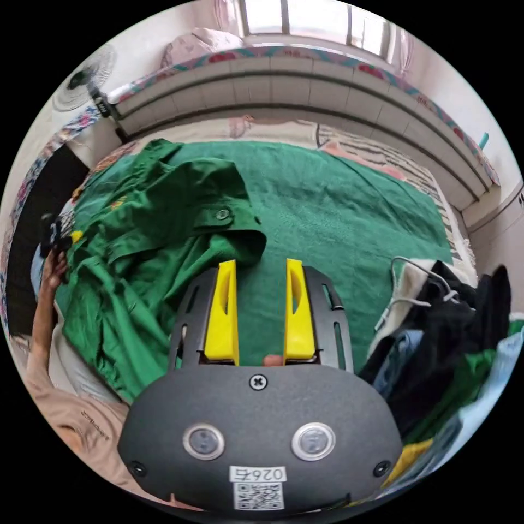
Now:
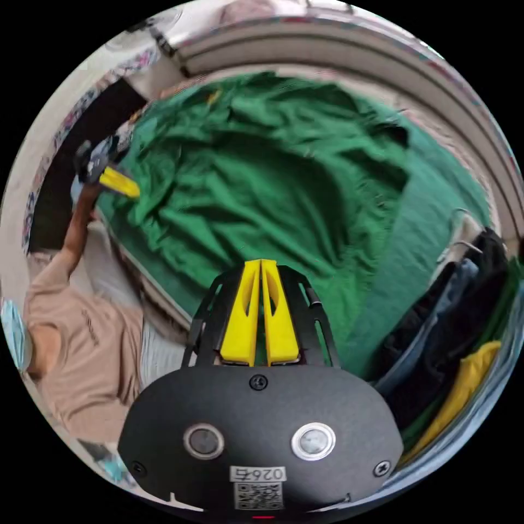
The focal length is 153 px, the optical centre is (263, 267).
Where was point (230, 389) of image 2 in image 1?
on the gripper
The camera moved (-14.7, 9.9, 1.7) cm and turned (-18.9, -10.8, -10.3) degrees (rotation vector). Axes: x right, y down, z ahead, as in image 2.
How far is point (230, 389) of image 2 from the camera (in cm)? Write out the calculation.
In image 1: it moves with the camera, so can't triangulate
Depth: about 4.3 cm
